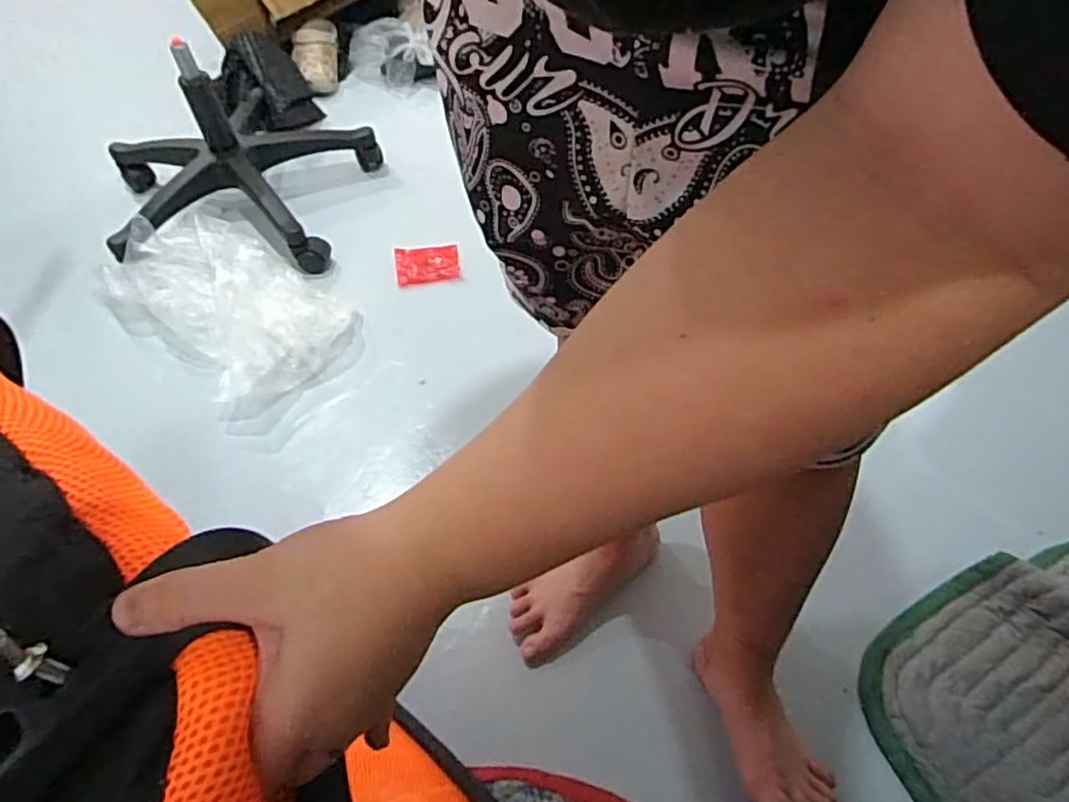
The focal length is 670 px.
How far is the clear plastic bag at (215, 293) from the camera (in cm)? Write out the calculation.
Edges: (136, 222), (333, 365)
Physical size ≈ 37.9 cm
Size in pixels = √((333 − 136)² + (365 − 222)²) = 243 px
Distance = focal length × physical size / size in pixels = 670 × 37.9 / 243 = 104.5 cm
